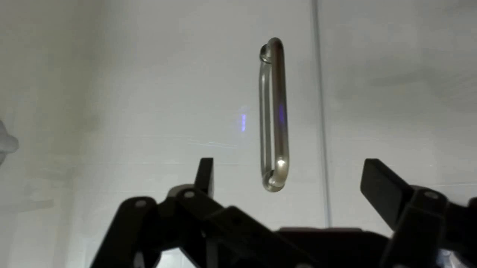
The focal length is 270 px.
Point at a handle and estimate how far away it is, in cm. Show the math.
Pixel: (272, 57)
Edges: (271, 38), (275, 191)
Apparent size = √((275 - 271)² + (191 - 38)²) = 153 px
Actual size ≈ 22.3 cm
Depth = focal length · actual size / apparent size = 270 · 22.3 / 153 = 39.4 cm
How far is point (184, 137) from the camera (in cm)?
105.8
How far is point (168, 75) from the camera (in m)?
1.083
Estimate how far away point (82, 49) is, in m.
1.037
